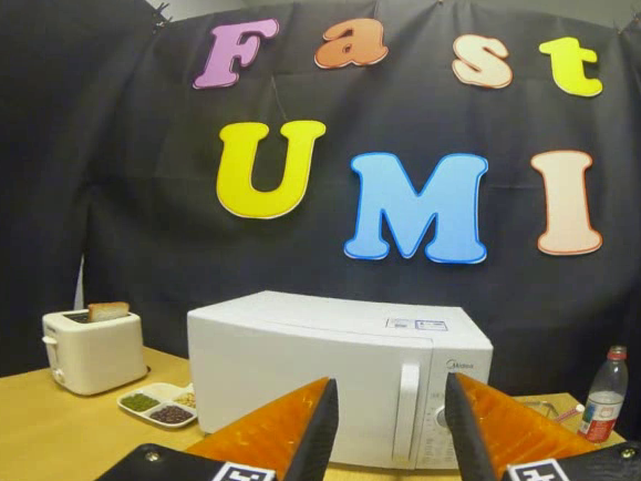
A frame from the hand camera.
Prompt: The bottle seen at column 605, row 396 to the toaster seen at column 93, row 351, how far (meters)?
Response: ~0.831 m

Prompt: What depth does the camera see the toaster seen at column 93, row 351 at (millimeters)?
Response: ~537 mm

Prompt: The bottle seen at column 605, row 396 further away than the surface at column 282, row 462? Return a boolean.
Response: true

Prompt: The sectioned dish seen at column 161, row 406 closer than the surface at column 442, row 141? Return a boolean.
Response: true

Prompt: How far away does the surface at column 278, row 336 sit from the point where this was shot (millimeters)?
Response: ~416 mm

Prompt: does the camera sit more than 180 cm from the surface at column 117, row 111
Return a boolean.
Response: false

